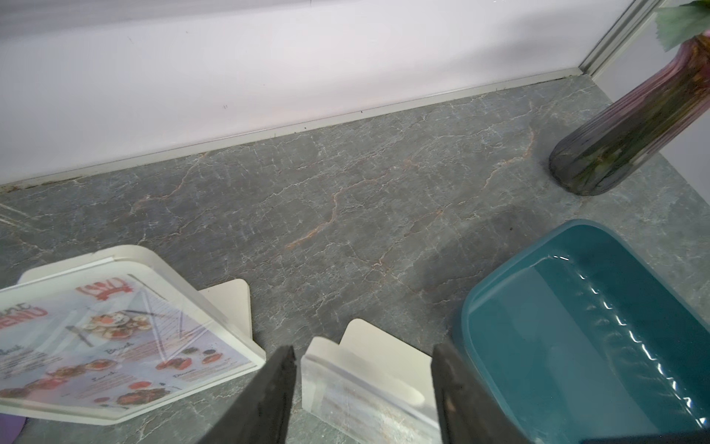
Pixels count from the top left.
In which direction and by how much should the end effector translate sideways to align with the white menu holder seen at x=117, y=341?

168 mm left

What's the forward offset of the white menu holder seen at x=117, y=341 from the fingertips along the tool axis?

56 mm

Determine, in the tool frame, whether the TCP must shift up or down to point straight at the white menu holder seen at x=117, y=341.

down

